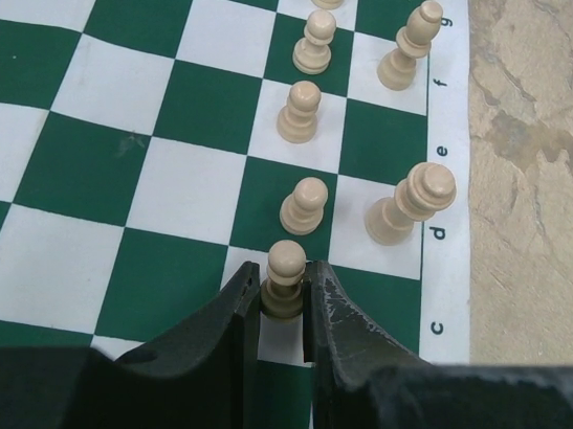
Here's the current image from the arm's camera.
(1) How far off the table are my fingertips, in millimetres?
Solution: 17 millimeters.
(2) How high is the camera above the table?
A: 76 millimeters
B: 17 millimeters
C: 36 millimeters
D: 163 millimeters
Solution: D
